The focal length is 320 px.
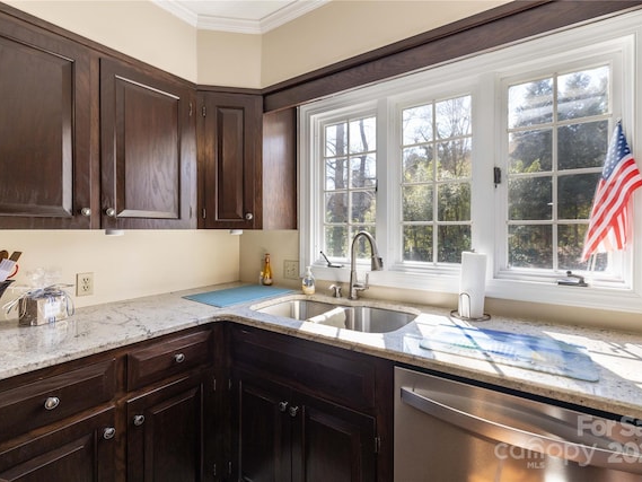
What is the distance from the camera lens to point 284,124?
83.8 inches

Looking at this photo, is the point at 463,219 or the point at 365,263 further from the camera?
the point at 365,263

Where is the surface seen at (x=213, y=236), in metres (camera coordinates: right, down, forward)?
(-0.76, -0.03, 2.35)

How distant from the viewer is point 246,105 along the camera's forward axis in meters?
1.96

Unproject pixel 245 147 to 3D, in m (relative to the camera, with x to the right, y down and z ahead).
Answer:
(-0.44, -0.55, 1.93)

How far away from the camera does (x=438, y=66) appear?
4.95ft

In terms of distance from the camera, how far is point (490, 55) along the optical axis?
145 cm

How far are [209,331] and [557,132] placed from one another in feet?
5.92

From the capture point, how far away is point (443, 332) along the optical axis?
1.24m

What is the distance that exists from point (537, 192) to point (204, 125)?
1.76 m

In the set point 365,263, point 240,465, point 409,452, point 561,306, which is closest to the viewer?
point 409,452

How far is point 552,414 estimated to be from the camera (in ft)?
2.72

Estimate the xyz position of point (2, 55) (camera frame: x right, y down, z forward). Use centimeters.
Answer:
(-116, -68, 123)

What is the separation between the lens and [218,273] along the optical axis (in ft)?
7.79

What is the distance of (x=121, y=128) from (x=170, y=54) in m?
0.61

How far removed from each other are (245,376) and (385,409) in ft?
2.32

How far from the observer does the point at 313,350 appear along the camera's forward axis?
1.28 metres

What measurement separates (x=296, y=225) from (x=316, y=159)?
0.46 meters

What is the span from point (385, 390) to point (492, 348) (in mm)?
385

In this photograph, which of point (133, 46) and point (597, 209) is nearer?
point (597, 209)

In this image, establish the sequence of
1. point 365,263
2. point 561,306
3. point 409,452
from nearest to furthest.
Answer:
point 409,452 < point 561,306 < point 365,263

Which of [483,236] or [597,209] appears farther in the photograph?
[483,236]

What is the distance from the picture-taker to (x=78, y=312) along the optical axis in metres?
1.61
